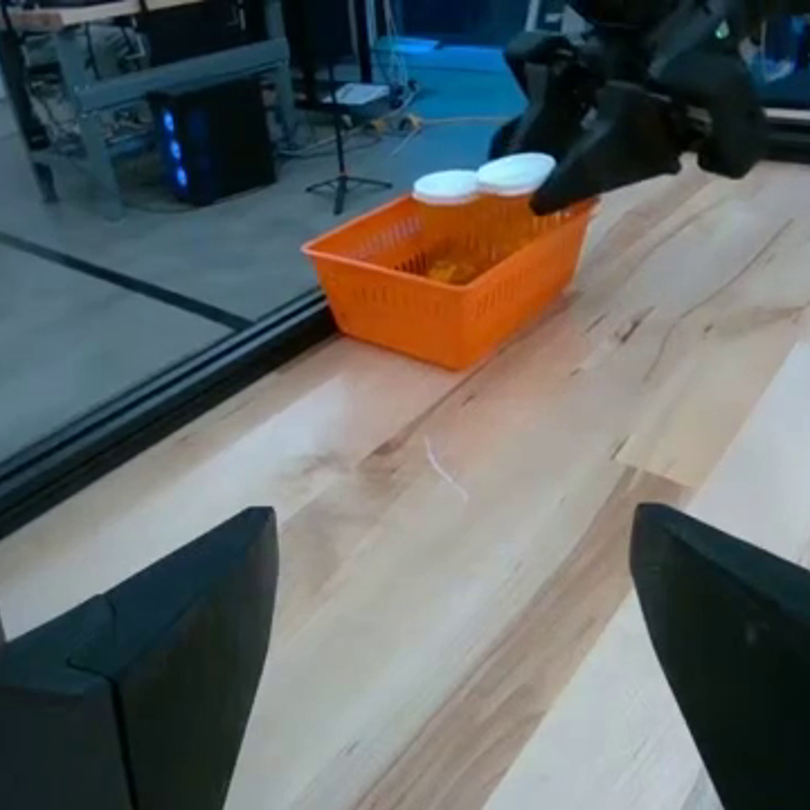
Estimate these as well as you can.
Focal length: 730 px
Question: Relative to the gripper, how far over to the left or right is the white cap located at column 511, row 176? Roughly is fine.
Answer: 5 cm right

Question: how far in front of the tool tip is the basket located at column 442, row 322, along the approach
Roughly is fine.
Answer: About 27 cm

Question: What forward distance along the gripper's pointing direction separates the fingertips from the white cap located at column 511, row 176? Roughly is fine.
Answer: About 33 cm

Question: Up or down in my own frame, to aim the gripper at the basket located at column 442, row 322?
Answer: Down

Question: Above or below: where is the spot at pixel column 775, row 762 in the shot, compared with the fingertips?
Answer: Below

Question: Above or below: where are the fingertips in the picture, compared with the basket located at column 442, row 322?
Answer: Below

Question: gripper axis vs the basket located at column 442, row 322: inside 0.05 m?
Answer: Yep

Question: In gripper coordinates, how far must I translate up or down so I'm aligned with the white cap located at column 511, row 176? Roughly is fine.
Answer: 4 cm up

